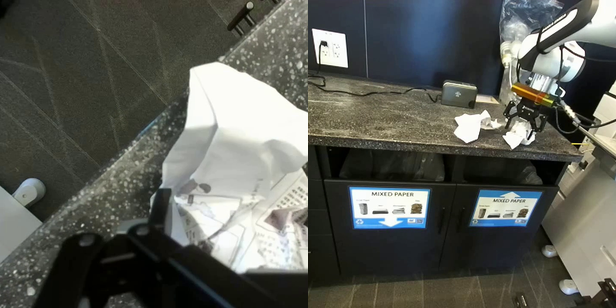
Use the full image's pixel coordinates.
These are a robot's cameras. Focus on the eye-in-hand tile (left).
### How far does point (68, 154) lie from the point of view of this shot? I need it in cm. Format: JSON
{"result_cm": 108.3}

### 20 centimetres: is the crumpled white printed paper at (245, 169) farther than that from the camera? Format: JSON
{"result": false}

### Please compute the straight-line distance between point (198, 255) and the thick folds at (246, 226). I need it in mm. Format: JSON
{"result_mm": 65}

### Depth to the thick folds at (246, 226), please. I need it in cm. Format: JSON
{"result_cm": 14.8}

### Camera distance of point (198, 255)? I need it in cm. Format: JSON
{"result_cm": 9.2}

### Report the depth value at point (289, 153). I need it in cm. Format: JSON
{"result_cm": 13.7}

